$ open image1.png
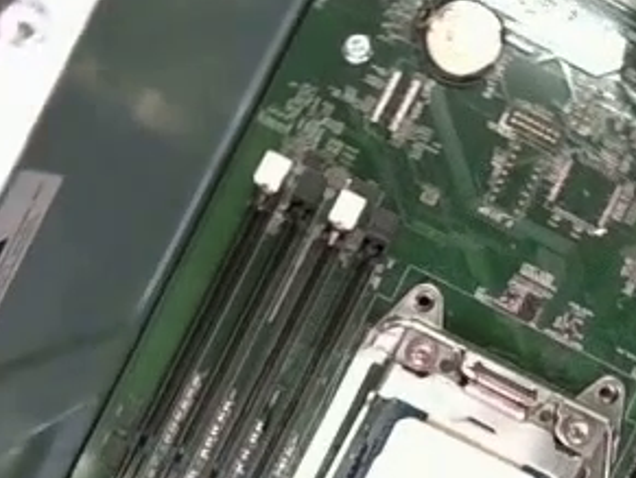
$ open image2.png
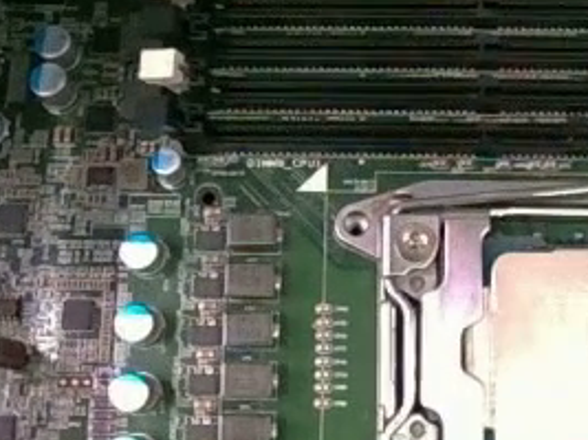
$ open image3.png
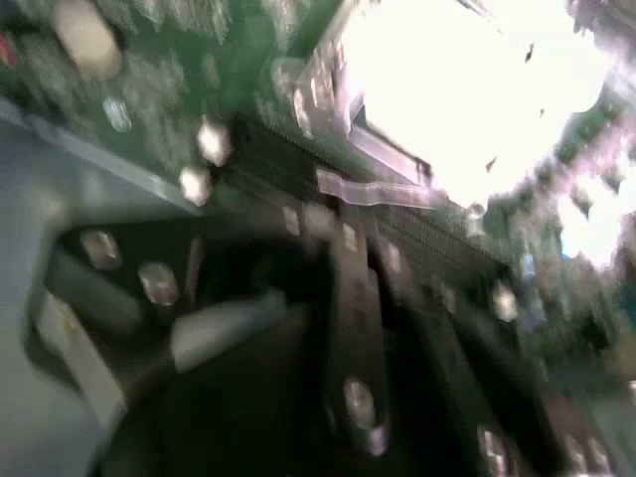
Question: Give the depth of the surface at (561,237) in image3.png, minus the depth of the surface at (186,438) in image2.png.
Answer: 3.2 cm

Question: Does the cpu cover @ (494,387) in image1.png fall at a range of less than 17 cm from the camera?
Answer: no

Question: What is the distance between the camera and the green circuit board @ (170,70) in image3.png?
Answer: 17.5 cm

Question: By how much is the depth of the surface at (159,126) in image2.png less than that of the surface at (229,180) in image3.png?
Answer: 2.7 cm

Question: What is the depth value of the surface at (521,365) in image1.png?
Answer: 22.9 cm

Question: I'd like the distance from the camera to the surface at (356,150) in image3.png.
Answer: 18.9 cm

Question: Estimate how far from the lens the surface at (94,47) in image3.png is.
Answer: 17.2 cm

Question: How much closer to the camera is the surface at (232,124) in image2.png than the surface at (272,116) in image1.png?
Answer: 4.2 cm

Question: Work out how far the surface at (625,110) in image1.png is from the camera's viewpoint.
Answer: 22.8 cm

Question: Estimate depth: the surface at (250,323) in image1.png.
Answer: 22.9 cm

